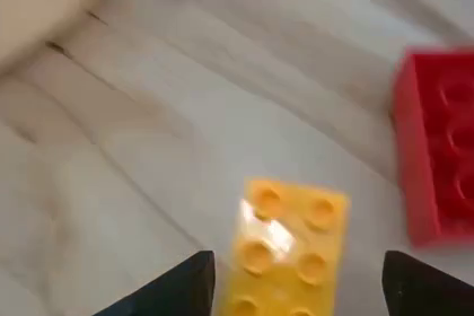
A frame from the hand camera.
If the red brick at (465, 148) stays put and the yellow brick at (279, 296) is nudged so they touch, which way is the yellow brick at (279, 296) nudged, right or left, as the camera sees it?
Right.
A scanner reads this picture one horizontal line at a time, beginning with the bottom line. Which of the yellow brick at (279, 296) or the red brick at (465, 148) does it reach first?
The yellow brick.
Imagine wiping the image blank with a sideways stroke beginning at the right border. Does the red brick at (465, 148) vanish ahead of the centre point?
Yes.
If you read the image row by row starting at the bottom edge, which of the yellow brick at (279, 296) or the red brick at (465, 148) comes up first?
The yellow brick.
